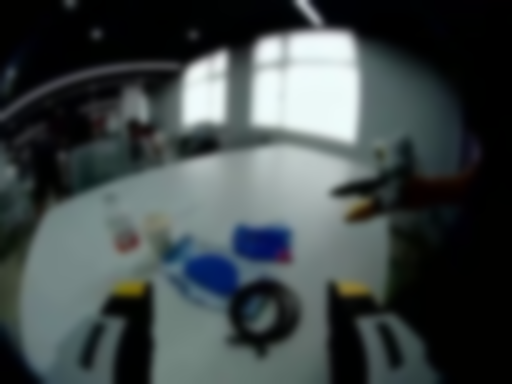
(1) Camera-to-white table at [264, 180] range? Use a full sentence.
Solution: The camera is separated from the white table at [264, 180] by 28.8 in.
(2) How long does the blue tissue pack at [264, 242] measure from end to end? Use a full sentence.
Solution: The longest side of the blue tissue pack at [264, 242] is approximately 5.5 in.
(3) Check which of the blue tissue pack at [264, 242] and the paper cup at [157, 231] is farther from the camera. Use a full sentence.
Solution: Between the paper cup at [157, 231] and the blue tissue pack at [264, 242], the one that lies farther from the camera is the blue tissue pack.
